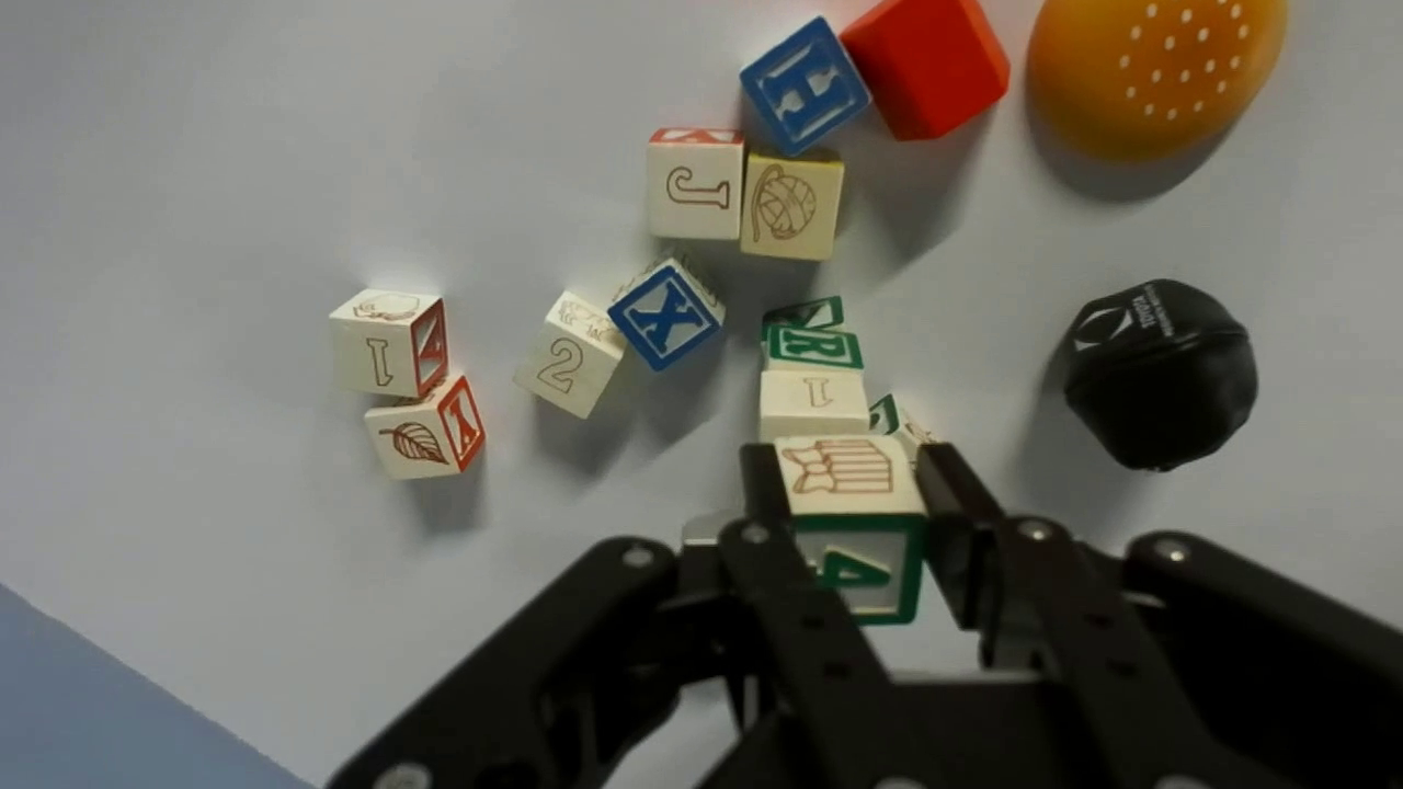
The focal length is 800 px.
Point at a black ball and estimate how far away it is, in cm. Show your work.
Pixel: (1167, 384)
Opposite edges: (1128, 288), (1191, 461)
Size in the image = √((1191 − 1128)² + (461 − 288)²) = 184 px
Physical size ≈ 6.1 cm
Distance from the camera = focal length × physical size / size in the image = 800 × 6.1 / 184 = 26.5 cm
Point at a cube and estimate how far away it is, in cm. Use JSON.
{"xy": [839, 472], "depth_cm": 16.6}
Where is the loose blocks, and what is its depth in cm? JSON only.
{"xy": [696, 191], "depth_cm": 25.1}
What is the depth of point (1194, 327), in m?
0.25
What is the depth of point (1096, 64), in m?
0.24
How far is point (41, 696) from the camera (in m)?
0.41
